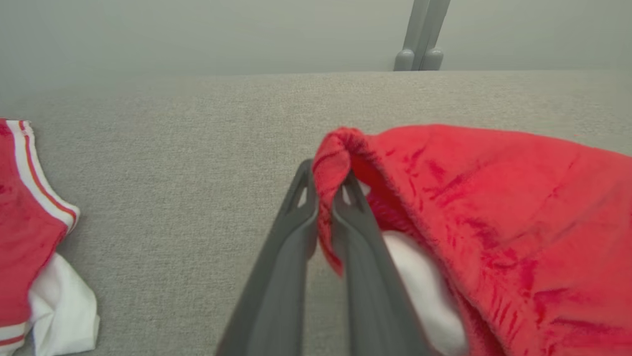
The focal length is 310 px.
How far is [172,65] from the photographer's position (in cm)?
61.3

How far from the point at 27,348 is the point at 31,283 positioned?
1.50 inches

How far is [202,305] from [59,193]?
0.155 meters

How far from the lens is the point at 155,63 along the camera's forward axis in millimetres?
605

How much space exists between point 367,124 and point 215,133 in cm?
14.2

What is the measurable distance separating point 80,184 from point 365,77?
0.304 m

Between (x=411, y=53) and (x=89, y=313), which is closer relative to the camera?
(x=89, y=313)

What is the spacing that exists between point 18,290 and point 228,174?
0.139 metres

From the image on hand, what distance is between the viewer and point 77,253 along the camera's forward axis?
0.671 ft

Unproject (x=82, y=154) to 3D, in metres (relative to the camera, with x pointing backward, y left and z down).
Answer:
(-0.261, 0.205, -0.021)

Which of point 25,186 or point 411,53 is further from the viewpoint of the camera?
point 411,53

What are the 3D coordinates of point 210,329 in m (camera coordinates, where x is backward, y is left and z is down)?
(-0.179, 0.060, 0.086)

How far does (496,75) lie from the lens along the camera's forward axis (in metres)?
0.371

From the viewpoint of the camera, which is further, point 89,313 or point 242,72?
point 242,72

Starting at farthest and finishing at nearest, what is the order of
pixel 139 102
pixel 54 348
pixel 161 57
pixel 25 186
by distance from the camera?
pixel 161 57 → pixel 139 102 → pixel 25 186 → pixel 54 348

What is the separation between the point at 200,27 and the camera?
0.558 m

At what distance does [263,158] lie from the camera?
0.843 feet

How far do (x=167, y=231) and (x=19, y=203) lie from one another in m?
0.098

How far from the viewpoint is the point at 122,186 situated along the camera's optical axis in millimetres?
238

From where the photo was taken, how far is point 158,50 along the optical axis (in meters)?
0.584

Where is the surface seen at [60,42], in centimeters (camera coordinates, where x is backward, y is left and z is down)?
(-55.1, 49.5, -26.1)

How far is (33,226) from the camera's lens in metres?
0.190

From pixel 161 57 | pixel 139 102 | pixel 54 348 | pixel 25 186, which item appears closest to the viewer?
pixel 54 348
